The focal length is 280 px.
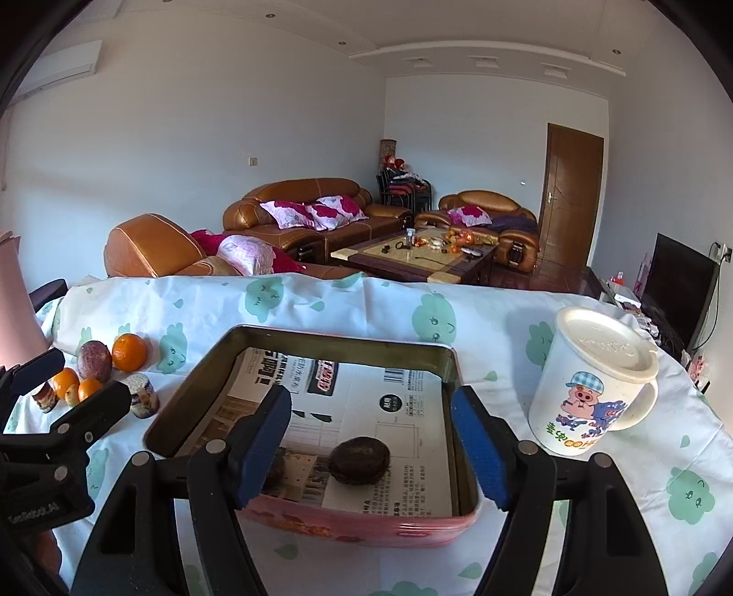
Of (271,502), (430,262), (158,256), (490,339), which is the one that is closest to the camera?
(271,502)

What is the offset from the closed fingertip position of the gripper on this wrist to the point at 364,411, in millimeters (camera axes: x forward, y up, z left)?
(93, -42, 5)

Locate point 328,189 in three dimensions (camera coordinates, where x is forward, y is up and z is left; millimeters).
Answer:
(3059, 1494, 487)

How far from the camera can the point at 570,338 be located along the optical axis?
0.15 metres

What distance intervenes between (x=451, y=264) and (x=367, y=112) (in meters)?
3.47

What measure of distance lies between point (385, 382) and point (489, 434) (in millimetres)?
174

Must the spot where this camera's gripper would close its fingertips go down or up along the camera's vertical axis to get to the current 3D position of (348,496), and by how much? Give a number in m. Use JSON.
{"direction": "down", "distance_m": 0.078}

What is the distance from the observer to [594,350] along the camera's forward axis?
15.1 centimetres

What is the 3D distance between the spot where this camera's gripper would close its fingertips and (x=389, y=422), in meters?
0.10

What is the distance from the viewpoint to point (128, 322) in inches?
10.42

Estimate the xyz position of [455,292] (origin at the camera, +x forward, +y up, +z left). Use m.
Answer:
(0.289, 0.025, -0.091)

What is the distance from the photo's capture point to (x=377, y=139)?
3.94m

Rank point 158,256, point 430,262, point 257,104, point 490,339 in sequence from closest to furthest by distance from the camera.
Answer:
point 490,339
point 158,256
point 430,262
point 257,104

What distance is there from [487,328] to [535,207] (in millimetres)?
4185

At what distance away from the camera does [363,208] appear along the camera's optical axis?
134.68 inches

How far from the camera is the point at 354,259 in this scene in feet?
5.30

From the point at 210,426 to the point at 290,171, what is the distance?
328.0 cm

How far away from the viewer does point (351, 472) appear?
151mm

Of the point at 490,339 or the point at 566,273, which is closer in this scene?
the point at 490,339

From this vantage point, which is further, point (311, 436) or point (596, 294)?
point (596, 294)

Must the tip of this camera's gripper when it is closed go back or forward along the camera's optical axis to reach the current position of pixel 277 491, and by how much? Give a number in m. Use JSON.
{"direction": "forward", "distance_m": 0.022}

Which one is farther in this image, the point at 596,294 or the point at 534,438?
the point at 596,294

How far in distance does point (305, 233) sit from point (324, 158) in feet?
5.64

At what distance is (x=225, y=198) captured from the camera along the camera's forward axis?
2296mm

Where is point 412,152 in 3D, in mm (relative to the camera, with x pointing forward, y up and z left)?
(3958, 2634, -685)

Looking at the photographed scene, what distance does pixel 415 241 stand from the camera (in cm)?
195.4

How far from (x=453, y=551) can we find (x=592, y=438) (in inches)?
5.34
